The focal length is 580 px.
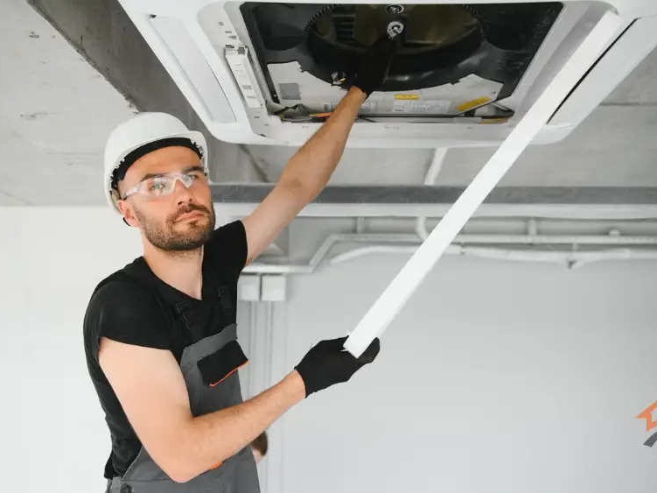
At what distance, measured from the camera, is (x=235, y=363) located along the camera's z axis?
116 centimetres

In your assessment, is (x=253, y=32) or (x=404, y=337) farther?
(x=404, y=337)

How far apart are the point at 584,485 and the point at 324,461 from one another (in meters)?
1.43

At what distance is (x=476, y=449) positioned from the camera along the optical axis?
317cm

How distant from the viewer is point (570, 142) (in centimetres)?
223

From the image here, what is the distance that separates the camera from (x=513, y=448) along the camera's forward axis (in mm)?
3172

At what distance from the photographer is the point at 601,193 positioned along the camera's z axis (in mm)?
1578

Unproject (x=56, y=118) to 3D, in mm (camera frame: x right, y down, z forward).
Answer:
(-701, -329, 1488)

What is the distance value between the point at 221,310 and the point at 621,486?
293 cm

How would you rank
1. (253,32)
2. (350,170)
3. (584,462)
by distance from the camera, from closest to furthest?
1. (253,32)
2. (350,170)
3. (584,462)

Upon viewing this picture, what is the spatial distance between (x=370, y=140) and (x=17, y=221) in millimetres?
2344

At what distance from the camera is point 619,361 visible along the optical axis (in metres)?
3.22

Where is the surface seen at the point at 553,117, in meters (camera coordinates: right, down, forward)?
(0.40, -0.23, 1.02)

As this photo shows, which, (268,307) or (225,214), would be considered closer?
(225,214)

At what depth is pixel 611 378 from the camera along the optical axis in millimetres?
3210

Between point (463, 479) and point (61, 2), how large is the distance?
3000mm

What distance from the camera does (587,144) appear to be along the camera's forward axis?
2.24 meters

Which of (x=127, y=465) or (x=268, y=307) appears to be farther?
(x=268, y=307)

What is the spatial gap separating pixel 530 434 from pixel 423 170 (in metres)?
1.65

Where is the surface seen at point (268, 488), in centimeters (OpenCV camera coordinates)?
(-33, 134, 320)

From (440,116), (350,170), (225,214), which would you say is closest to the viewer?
(440,116)

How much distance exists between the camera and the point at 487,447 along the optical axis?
10.4 ft

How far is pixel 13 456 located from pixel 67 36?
2.48 meters
